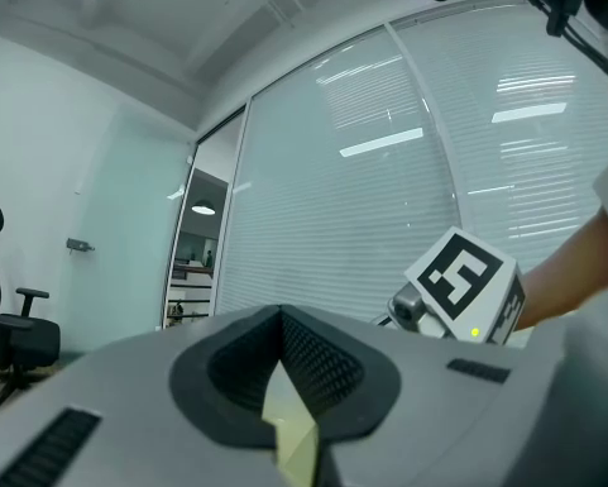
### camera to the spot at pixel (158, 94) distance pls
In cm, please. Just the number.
131.5

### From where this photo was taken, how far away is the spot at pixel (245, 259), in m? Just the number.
0.933

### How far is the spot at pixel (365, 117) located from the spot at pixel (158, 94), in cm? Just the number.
222.4

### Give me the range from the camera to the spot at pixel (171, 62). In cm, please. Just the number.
133.2

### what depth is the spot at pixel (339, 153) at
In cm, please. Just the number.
74.3

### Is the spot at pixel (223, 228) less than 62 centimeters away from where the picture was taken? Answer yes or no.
No.

